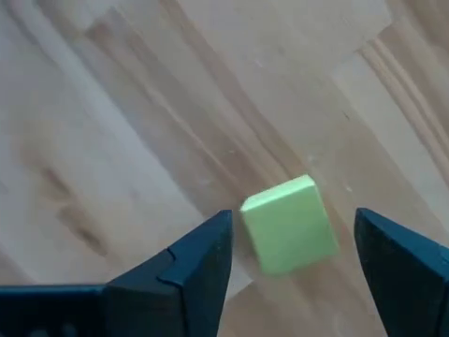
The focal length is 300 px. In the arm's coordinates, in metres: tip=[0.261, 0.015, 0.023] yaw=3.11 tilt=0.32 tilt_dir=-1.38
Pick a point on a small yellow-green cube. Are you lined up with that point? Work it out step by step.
Small yellow-green cube: pixel (286, 226)
Spot straight below the gripper: (296, 217)
Offset right in the picture ≈ -0.004 m
Offset up in the picture ≈ -0.003 m
Picture right, in the arm's axes = (cos(yaw), sin(yaw)) = (cos(3.11), sin(3.11)) = (-1.000, 0.032)
Picture up, in the arm's axes = (-sin(yaw), cos(yaw)) = (-0.032, -1.000)
Move = offset right × picture right + offset up × picture up = -0.004 × (-1.000, 0.032) + (-0.003) × (-0.032, -1.000) = (0.004, 0.003) m
New position = tip + move = (0.261, 0.015) + (0.004, 0.003) = (0.265, 0.018) m
Length of the move = √(0.004² + 0.003²) = 0.005 m
Lined up (within 0.02 m)? 0.005 < 0.02, so yes
